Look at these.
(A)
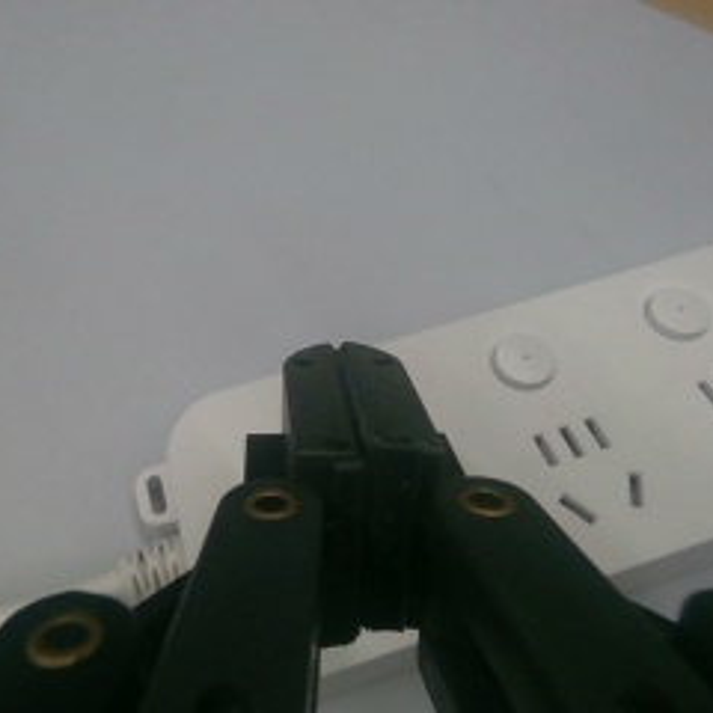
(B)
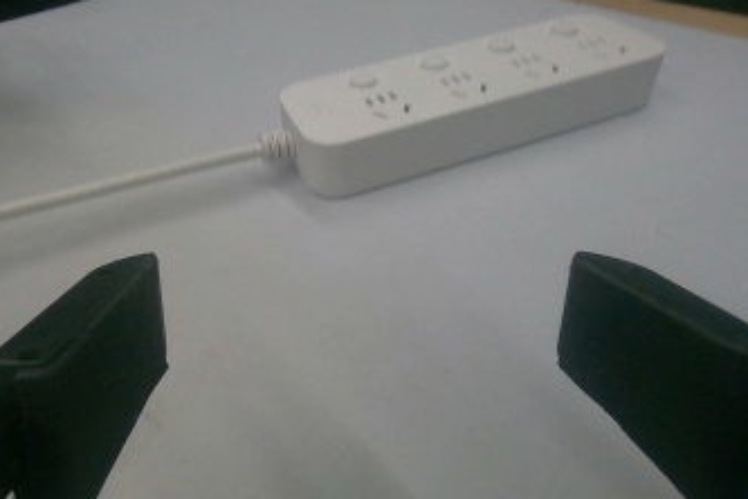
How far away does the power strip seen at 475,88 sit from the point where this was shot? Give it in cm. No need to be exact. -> Approximately 24 cm
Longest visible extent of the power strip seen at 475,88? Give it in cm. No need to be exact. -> Approximately 20 cm
